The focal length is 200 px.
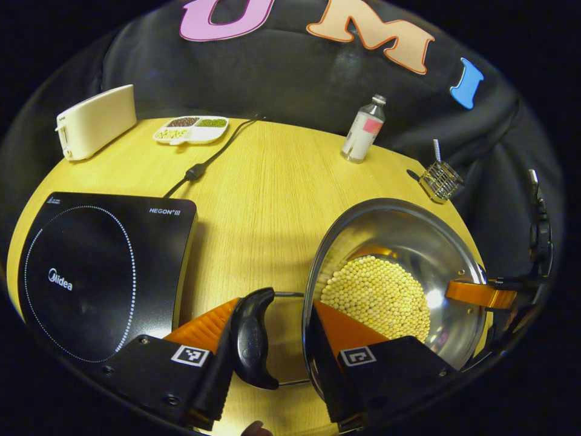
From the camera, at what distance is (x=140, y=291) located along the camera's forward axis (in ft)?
0.324

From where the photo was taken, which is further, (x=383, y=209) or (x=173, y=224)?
(x=383, y=209)

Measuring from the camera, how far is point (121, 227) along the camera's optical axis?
12.3cm

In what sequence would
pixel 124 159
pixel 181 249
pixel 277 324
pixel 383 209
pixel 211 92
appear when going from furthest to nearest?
pixel 211 92 > pixel 124 159 > pixel 383 209 > pixel 277 324 > pixel 181 249

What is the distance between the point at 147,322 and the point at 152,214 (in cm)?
10.6

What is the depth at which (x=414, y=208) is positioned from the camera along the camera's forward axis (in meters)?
0.185

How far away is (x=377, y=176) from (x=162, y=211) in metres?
0.405

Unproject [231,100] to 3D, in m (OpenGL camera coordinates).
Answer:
(-0.154, 0.372, -0.426)

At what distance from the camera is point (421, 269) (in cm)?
20.4

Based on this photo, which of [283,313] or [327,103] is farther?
[327,103]

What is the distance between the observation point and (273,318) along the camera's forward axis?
159 millimetres

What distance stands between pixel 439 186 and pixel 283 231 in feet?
1.415

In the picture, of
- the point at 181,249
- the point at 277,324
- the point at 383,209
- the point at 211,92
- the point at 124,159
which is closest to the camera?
the point at 181,249

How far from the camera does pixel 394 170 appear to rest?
44.1 centimetres

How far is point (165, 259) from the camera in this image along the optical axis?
12.1 cm

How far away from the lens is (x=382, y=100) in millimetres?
295

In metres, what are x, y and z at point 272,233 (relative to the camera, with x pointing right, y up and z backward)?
(-0.022, -0.021, -0.227)

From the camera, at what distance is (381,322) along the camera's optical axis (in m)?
0.157

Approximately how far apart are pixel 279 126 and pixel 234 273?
0.429m

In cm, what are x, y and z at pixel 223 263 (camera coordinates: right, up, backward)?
(-6.9, -5.3, -18.6)

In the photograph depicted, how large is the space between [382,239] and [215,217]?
0.655 feet

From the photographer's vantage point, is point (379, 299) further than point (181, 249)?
Yes

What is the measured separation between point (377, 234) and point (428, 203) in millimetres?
309
